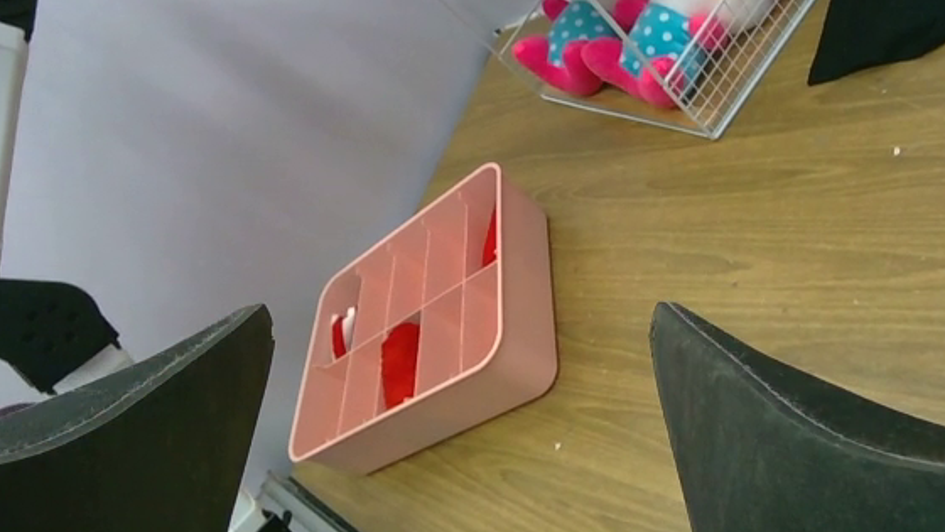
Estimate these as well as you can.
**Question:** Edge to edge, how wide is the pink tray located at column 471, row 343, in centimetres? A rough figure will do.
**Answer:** Around 33cm

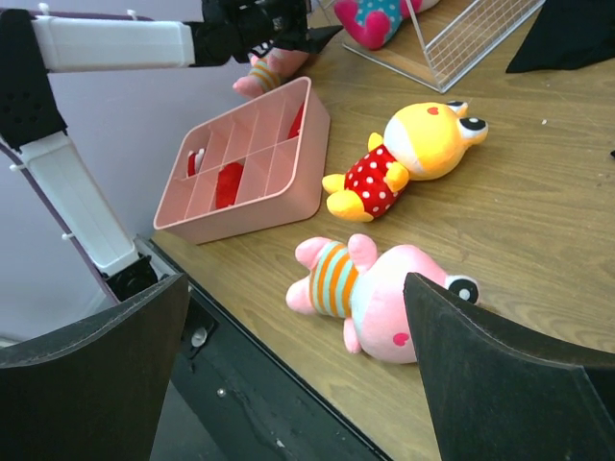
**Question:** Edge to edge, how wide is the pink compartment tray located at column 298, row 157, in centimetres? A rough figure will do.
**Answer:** Around 33cm

